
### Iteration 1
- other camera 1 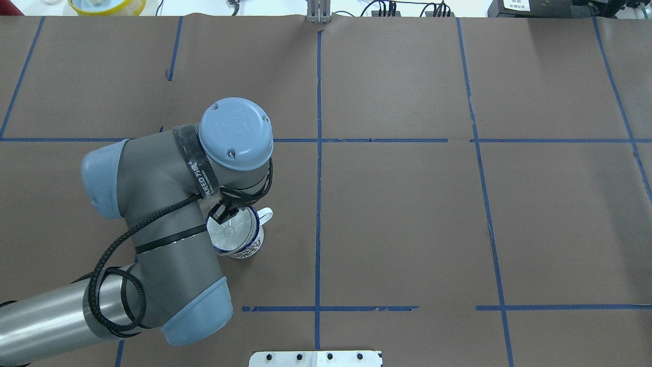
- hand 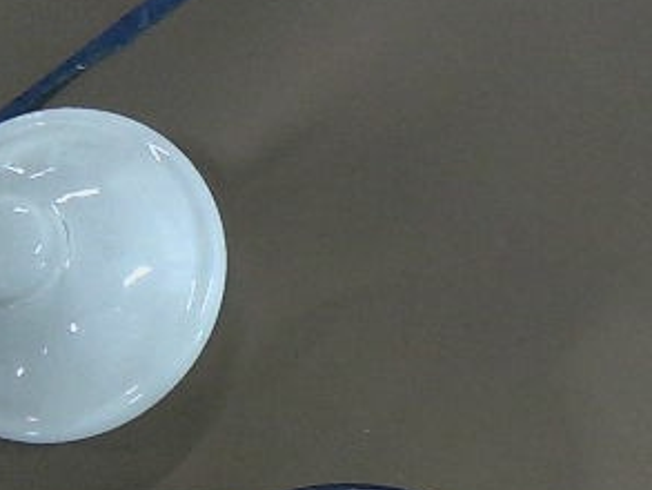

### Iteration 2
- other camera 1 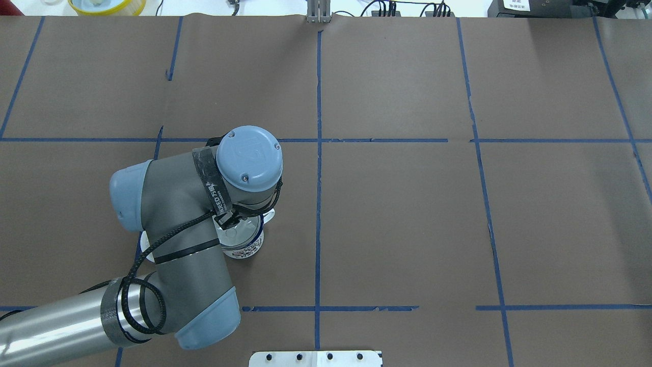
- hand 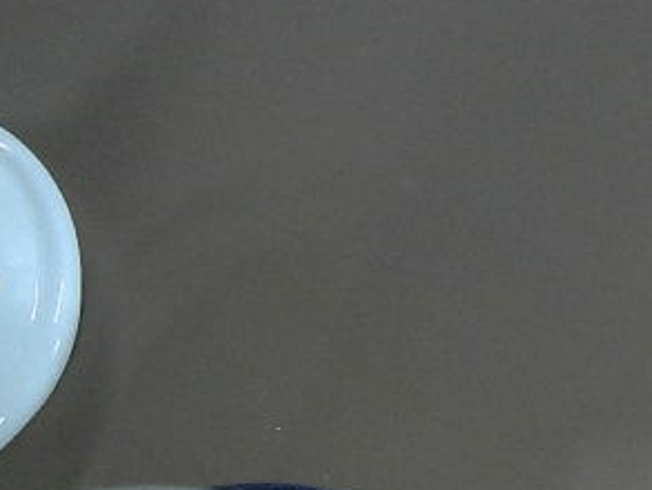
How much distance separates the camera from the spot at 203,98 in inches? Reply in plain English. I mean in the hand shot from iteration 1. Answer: The spot at 203,98 sits about 14.1 inches away.
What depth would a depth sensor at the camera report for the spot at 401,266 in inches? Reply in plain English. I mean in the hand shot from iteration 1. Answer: The spot at 401,266 sits about 13.0 inches away.
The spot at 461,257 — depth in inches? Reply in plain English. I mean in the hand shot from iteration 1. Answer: I'd estimate 12.9 inches.
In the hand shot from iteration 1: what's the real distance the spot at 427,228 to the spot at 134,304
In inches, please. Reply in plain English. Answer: Somewhere around 3.7 inches.
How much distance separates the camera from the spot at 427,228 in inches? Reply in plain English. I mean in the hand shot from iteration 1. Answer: The camera is 13.1 inches from the spot at 427,228.
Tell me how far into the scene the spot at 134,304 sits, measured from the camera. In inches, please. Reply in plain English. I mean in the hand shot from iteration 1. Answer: Close to 12.7 inches.
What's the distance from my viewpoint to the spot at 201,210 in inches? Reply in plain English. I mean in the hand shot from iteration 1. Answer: It's roughly 13.1 inches from the lens.
